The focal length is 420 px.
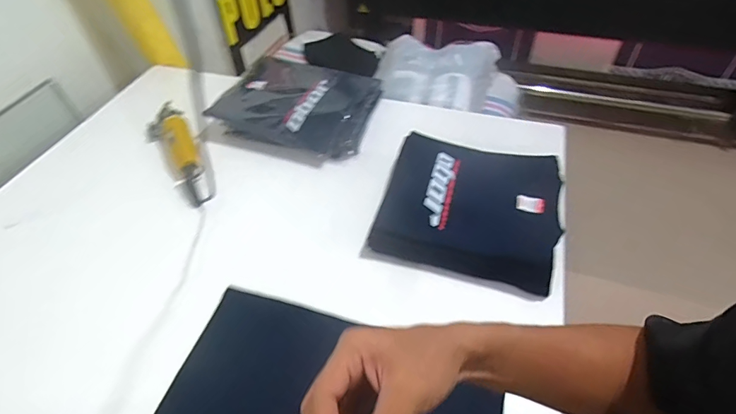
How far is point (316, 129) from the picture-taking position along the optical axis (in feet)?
3.286

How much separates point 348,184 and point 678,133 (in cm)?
214.0

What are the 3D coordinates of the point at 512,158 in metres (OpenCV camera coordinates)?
(0.303, -0.102, 0.885)

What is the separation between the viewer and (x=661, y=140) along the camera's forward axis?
2.253 m

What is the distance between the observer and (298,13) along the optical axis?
2407 millimetres

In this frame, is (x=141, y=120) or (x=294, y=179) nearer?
(x=294, y=179)

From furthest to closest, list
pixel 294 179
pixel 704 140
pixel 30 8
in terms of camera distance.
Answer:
pixel 704 140 → pixel 30 8 → pixel 294 179

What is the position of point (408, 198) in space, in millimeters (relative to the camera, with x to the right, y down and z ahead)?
(80, -17, 829)

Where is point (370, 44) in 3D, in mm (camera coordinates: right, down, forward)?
(8, -555, 1445)

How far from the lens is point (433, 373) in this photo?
0.297 meters

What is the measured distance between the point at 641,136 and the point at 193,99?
2271 millimetres

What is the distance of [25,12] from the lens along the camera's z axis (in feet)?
4.057

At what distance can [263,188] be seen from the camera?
955mm

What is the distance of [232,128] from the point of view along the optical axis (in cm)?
106.1

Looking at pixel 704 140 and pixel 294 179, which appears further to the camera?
pixel 704 140

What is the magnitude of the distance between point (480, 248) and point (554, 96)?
71.77 inches

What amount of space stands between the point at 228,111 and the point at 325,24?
6.091ft

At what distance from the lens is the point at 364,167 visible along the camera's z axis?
0.975 m

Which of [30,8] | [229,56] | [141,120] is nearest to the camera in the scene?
[141,120]

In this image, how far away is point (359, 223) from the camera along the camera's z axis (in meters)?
0.883

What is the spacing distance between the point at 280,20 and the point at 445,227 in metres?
1.913

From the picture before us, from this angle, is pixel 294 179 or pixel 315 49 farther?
pixel 315 49

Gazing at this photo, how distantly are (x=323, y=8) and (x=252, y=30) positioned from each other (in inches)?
26.57
